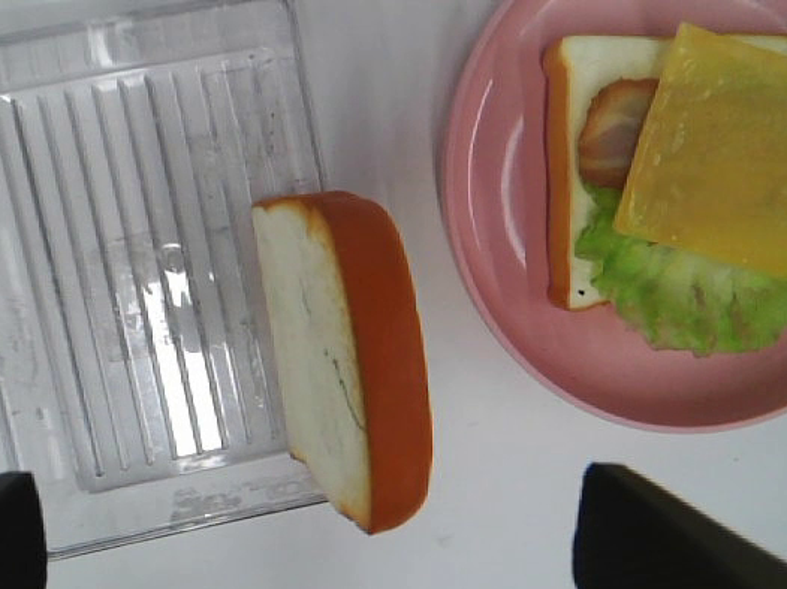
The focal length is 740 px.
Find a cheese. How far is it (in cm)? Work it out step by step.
Pixel: (708, 180)
Endpoints: (700, 253), (759, 48)
Span in the image = √((759 - 700)² + (253 - 48)²) = 213 px
True span ≈ 7.9 cm
Distance from the camera = focal length · true span / span in the image = 740 · 7.9 / 213 = 27.4 cm
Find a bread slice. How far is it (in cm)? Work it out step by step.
Pixel: (338, 292)
Endpoints: (323, 193), (378, 531)
Span in the image = √((378 - 323)² + (531 - 193)²) = 342 px
True span ≈ 9.4 cm
Distance from the camera = focal length · true span / span in the image = 740 · 9.4 / 342 = 20.3 cm
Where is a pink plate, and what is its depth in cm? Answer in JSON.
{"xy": [585, 355], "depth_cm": 32.0}
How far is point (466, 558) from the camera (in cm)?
33.7
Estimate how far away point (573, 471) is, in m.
0.335
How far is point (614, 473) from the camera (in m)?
0.112
